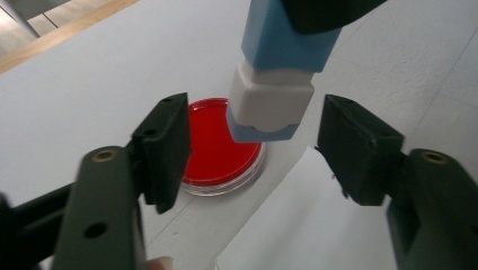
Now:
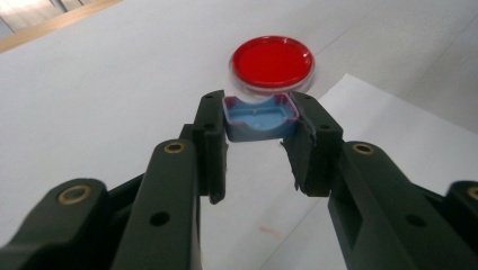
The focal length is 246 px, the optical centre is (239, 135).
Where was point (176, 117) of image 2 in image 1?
hidden
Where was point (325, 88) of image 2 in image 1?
[280, 172]
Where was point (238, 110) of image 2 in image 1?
moved
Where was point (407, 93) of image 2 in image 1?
hidden
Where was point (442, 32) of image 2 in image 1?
[425, 74]
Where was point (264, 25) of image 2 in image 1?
[211, 74]
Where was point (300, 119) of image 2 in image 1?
on the gripper
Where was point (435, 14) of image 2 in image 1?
[415, 47]
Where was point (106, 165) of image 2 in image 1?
out of view
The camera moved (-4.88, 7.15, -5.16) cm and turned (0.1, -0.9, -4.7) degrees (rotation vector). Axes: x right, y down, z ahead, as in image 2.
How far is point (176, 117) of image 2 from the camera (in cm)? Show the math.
Match in image 1: hidden, so can't triangulate
Estimated depth: about 21.6 cm
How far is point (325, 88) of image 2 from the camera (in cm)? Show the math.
Match in image 1: (280, 172)
Lens distortion: small
Without the rotation = (280, 172) rotated by (-0.1, 0.9, 4.7) degrees = (281, 176)
Disparity in y = 176 - 88 = 88 px
Pixels from centre = 176 - 135 = 41 px
Depth = (focal length * move down - pixels from centre * move ahead) / disparity = (246 * 7.15 - 41 * (-5.16)) / 88 = (1758.9 - (-211.56)) / 88 = 1970.46 / 88 = 22.4 cm
